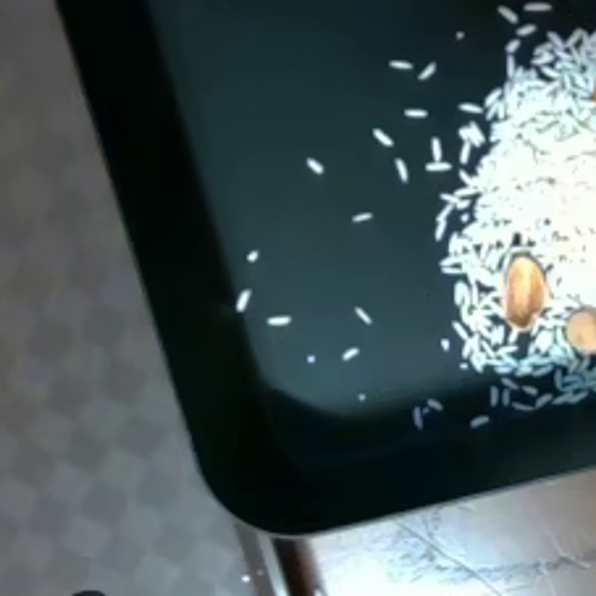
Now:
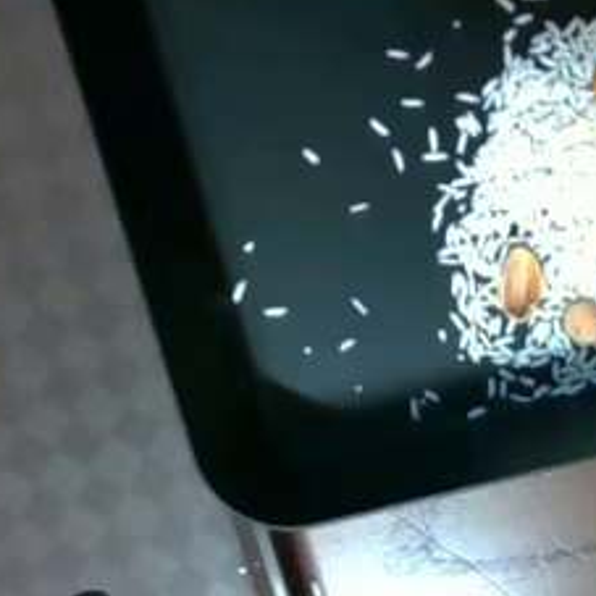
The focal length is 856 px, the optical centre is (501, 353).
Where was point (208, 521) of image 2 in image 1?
[212, 529]
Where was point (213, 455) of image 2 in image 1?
[216, 462]
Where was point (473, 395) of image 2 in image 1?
[476, 403]
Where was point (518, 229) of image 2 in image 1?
[521, 239]
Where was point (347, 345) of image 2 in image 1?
[351, 354]
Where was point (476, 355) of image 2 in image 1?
[479, 364]
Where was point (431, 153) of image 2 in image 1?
[435, 163]
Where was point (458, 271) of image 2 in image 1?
[461, 280]
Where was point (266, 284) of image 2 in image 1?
[270, 294]
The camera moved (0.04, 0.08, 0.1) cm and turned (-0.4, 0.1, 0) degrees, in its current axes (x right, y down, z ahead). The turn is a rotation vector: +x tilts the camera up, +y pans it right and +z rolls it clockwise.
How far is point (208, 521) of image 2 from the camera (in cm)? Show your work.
Match in image 1: (212, 529)
Lens distortion: small
Without the rotation = (212, 529) rotated by (0.4, -0.1, 0) degrees = (211, 523)
Parallax in x = 211 - 208 = 3 px, too small to triangulate
Estimated depth: about 26.6 cm
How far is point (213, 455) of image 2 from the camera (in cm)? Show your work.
Match in image 1: (216, 462)
Lens distortion: small
Without the rotation = (216, 462) rotated by (0.4, -0.1, 0) degrees = (215, 456)
Parallax in x = 215 - 213 = 2 px, too small to triangulate
Estimated depth: about 22.7 cm
